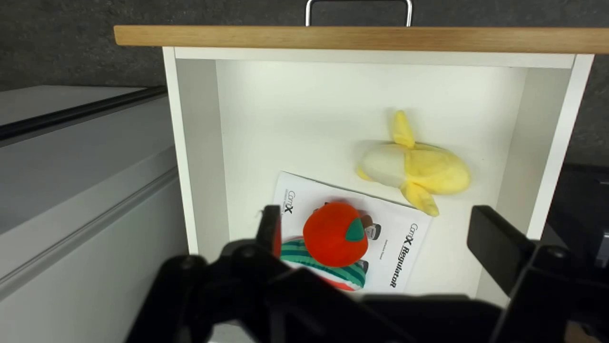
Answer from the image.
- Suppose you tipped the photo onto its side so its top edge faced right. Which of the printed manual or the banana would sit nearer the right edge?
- The banana
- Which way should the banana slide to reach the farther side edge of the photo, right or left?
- Left
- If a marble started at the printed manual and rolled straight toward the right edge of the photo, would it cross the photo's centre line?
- No
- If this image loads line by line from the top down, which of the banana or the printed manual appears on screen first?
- The banana
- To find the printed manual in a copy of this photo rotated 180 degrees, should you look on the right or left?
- Left
